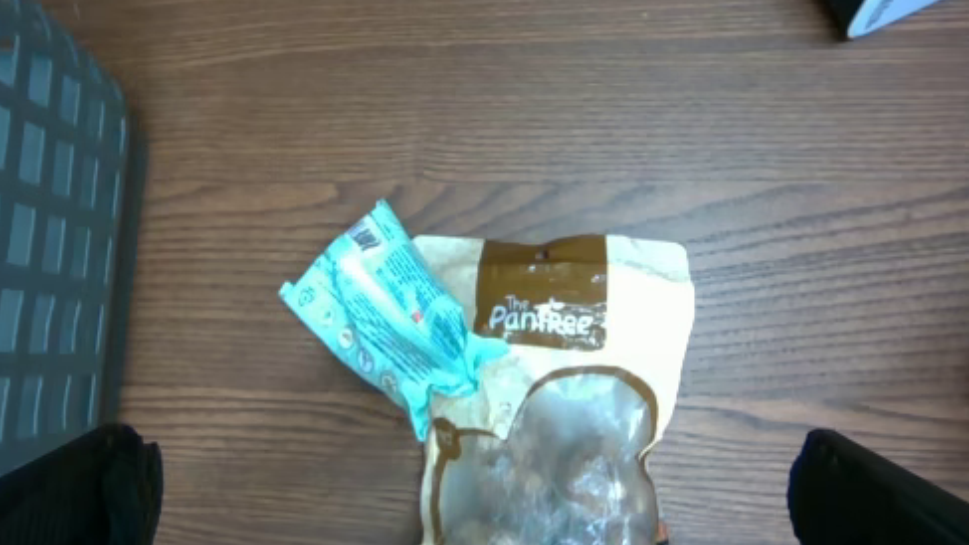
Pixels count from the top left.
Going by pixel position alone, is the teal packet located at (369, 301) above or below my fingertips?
The teal packet located at (369, 301) appears above the fingertips in the image.
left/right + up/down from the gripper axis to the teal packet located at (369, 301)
The alignment correction needed for the teal packet located at (369, 301) in gripper coordinates is 4.5 cm to the left and 10.5 cm down.
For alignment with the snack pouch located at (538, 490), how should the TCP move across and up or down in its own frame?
In the tool frame, pointing the fingers straight at the snack pouch located at (538, 490) calls for a shift of 4.0 cm to the right and 17.9 cm down.
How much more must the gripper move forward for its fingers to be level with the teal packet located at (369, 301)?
Something like 21.5 cm.
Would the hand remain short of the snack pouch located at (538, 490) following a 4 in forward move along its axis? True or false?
true
